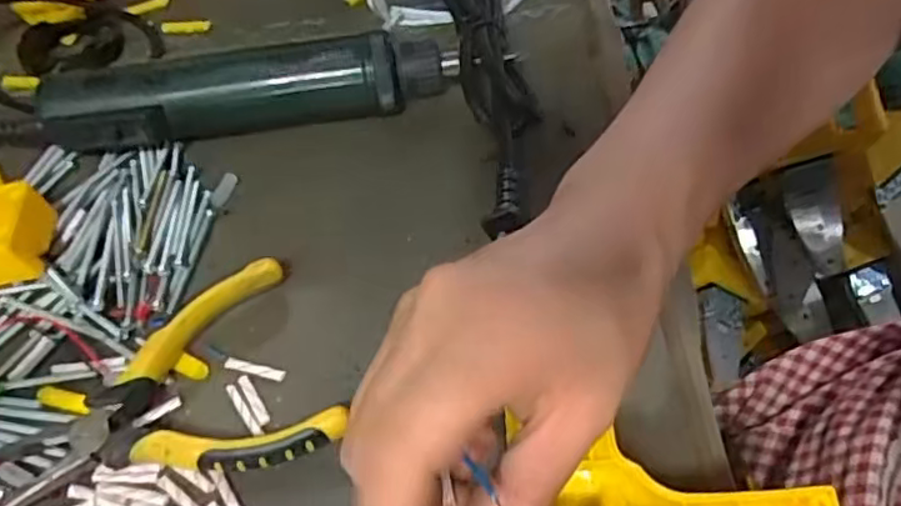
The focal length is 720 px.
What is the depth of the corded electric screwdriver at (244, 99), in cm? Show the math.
Edge pixels: (38, 120), (458, 62)
Actual size across the view ≈ 22.9 cm
Apparent size = √((458 - 38)² + (120 - 62)²) = 424 px
Distance = focal length × actual size / apparent size = 720 × 22.9 / 424 = 38.9 cm
